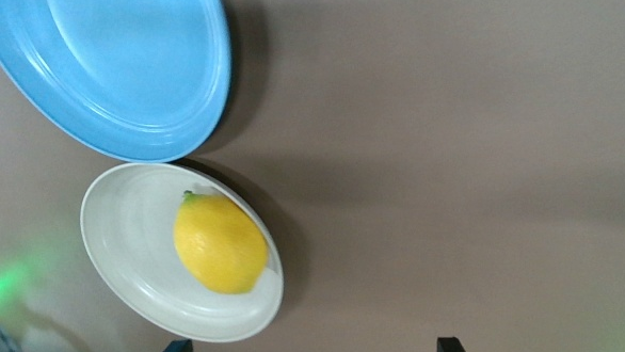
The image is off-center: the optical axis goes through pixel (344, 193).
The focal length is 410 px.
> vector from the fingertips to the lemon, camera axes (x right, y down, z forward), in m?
-0.081, -0.022, 0.146
